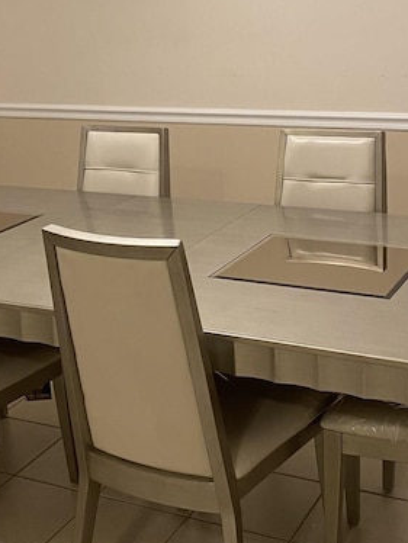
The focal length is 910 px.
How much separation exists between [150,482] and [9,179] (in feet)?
9.01

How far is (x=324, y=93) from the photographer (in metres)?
3.64

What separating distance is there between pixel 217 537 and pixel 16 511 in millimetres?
591

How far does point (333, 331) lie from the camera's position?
74.5 inches

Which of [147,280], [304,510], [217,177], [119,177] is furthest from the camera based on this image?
[217,177]

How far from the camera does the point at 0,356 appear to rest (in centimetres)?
252

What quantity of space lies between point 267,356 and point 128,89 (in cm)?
238

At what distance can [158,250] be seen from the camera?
1.73 metres

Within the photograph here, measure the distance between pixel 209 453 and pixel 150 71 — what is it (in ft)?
7.89

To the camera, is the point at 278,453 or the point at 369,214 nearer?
the point at 278,453

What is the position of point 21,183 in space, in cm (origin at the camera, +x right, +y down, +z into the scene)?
(-90, -43, 442)

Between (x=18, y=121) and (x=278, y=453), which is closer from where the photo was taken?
(x=278, y=453)

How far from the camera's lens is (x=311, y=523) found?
99.3 inches

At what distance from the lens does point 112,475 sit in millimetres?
2075

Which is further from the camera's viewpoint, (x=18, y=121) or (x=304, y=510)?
(x=18, y=121)

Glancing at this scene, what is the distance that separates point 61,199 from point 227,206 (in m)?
0.59

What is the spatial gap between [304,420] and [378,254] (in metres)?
0.49

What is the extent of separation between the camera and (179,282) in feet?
5.80

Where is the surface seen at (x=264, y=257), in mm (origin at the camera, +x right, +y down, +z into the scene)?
(158, -38, 2371)

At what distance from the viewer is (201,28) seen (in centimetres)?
379

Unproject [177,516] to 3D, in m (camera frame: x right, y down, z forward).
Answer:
(-0.07, 0.67, 2.58)

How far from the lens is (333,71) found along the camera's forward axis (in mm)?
3596

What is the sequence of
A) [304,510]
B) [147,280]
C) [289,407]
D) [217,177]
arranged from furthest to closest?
[217,177] → [304,510] → [289,407] → [147,280]
